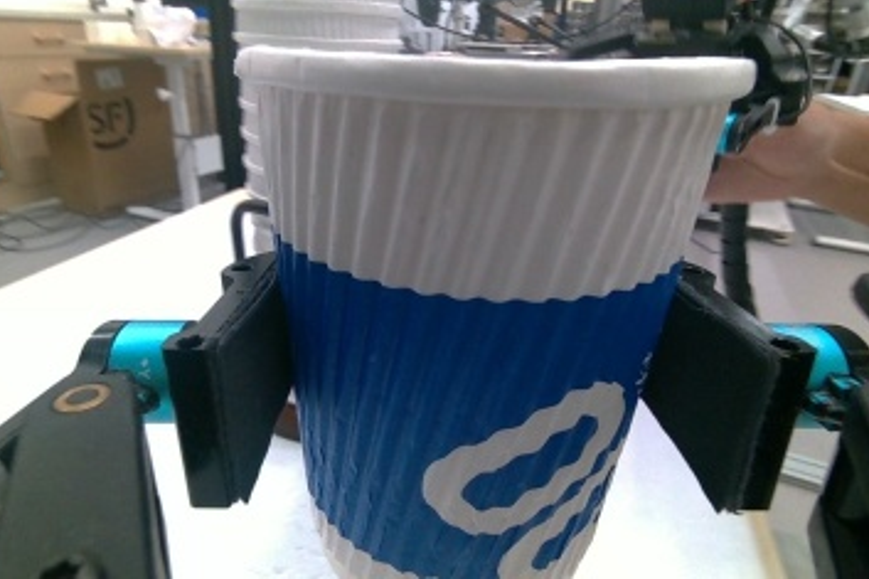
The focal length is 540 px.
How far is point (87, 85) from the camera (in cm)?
217.5
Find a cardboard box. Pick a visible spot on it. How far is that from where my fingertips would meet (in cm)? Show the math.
Where the fingertips would meet: pixel (456, 318), depth ≈ 11.4 cm
Cardboard box: pixel (109, 121), depth ≈ 229.0 cm
Ahead = object depth - fingertip depth = 229.0 - 11.4 = 217.6 cm
Right of the fingertips ≈ -131.2 cm
Down from the fingertips ≈ -70.2 cm
Total distance = √(ahead² + right² + down²) = √(217.6² + (-131.2)² + (-70.2)²) = 263.6 cm
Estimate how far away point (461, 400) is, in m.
0.06
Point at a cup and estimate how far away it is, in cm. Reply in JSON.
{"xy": [486, 183], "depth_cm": 5.3}
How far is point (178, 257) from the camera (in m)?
0.50
